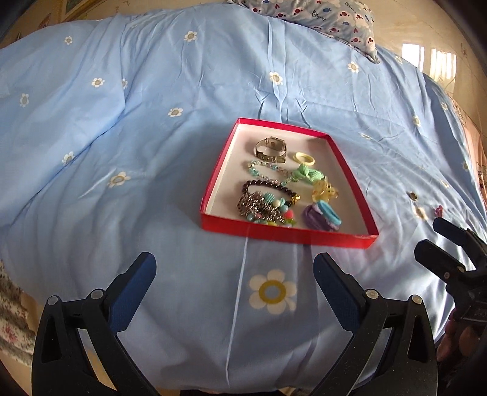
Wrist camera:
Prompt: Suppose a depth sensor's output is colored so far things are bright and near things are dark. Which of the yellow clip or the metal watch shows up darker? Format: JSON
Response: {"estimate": "the yellow clip"}

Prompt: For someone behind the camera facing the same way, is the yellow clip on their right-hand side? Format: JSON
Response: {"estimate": "yes"}

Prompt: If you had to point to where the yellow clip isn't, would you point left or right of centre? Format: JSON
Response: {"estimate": "left"}

